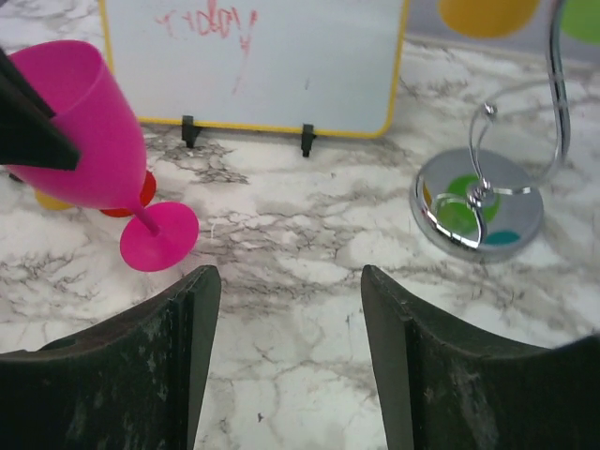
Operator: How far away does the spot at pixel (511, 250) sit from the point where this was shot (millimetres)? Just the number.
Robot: 388
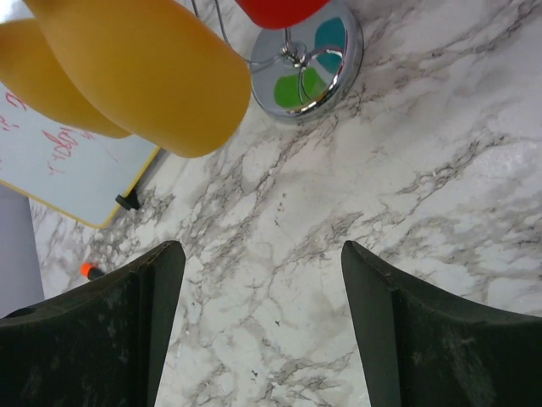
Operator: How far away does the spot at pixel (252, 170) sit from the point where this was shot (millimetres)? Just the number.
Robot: 439
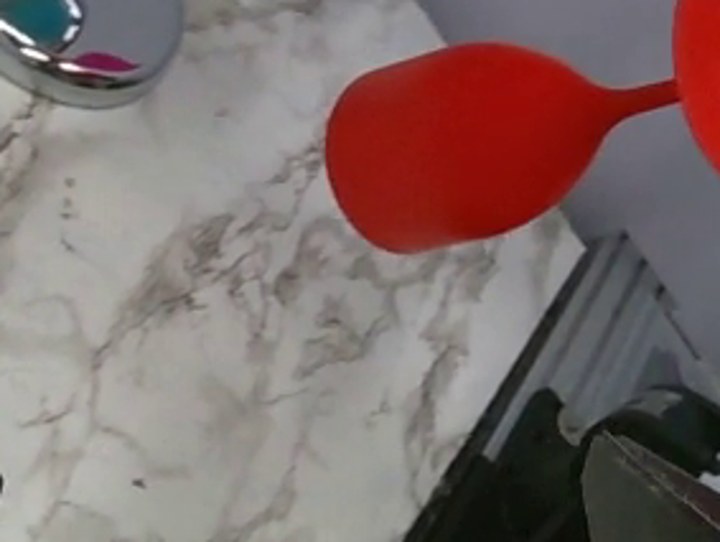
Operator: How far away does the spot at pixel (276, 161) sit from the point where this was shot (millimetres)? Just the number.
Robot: 617
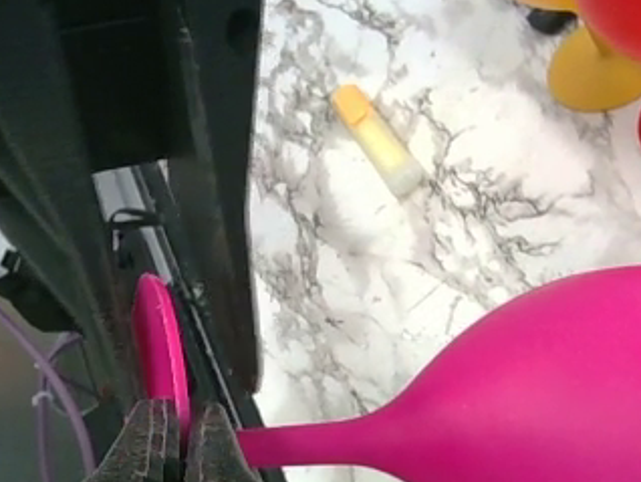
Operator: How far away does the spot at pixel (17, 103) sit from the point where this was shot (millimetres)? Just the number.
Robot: 154
